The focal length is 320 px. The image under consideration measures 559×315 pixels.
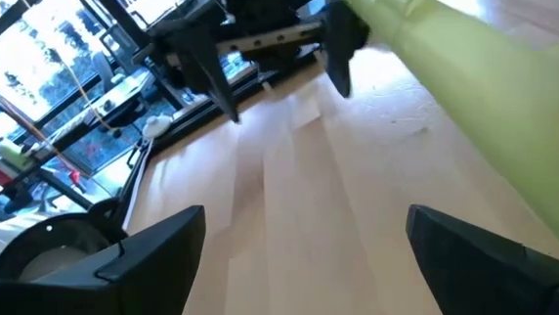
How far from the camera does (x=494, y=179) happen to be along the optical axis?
0.24 m

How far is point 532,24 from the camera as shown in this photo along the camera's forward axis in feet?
1.12

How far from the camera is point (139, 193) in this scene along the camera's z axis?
0.58m

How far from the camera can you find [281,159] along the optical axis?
41.4cm

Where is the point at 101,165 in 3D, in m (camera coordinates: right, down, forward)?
(-2.094, 0.098, 3.633)

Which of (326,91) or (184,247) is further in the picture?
(326,91)

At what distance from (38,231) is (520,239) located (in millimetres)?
342

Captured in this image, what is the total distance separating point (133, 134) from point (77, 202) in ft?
2.74

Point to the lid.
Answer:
(482, 96)

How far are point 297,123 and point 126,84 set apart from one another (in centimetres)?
208.8

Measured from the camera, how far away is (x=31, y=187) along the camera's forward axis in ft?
11.73

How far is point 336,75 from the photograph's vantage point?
0.855ft

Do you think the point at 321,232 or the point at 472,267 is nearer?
the point at 472,267

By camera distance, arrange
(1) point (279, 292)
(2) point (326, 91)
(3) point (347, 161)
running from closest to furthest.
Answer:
(1) point (279, 292) < (3) point (347, 161) < (2) point (326, 91)

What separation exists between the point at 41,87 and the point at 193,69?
3869mm

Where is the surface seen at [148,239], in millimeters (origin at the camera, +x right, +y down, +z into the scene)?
(-34, 21, 79)

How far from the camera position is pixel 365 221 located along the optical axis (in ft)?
0.90

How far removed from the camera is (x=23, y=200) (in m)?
3.62
